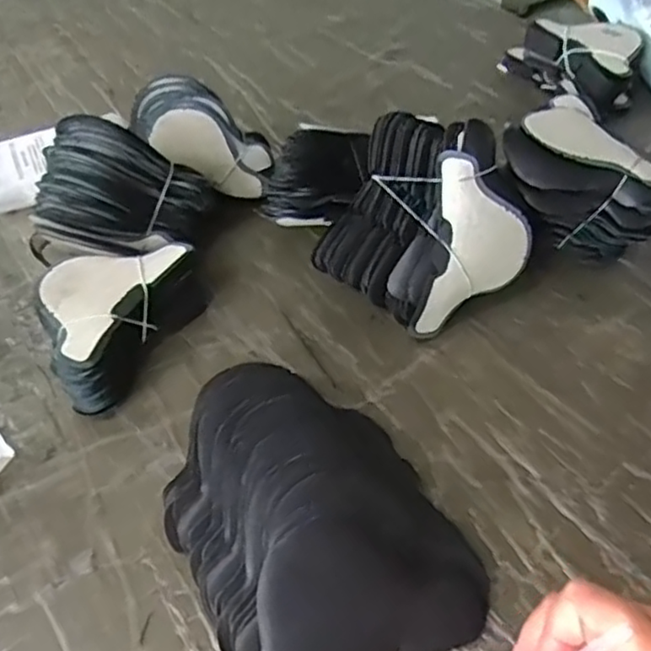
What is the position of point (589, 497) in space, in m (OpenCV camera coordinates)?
(0.164, 0.107, 0.408)

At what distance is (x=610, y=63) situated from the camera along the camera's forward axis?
2.168ft

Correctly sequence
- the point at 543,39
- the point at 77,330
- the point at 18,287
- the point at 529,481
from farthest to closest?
the point at 543,39, the point at 18,287, the point at 77,330, the point at 529,481

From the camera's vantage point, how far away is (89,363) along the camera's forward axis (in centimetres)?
44.6

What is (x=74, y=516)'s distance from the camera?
1.362 ft

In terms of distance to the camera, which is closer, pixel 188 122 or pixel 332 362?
pixel 332 362

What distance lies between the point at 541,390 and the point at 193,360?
0.26m

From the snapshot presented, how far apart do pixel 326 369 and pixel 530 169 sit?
8.49 inches

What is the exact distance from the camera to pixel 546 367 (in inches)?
18.92

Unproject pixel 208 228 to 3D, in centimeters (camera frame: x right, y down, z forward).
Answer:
(-10.4, -8.7, 58.4)

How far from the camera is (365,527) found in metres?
0.36

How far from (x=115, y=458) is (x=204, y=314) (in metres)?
0.14

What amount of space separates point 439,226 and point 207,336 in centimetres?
19.8

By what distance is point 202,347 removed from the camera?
50.9 cm

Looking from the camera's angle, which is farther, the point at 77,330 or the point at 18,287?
the point at 18,287

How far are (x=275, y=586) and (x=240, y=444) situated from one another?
8.3cm

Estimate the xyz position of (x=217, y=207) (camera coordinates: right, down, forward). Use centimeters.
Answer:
(-9.8, -10.6, 59.1)

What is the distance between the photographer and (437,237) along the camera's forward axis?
490 mm

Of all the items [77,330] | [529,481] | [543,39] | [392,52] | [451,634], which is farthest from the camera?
[392,52]

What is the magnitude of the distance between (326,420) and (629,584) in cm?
19.5

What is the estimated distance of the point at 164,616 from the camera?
1.216ft

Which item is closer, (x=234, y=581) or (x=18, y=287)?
(x=234, y=581)

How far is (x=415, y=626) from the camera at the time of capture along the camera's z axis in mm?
350
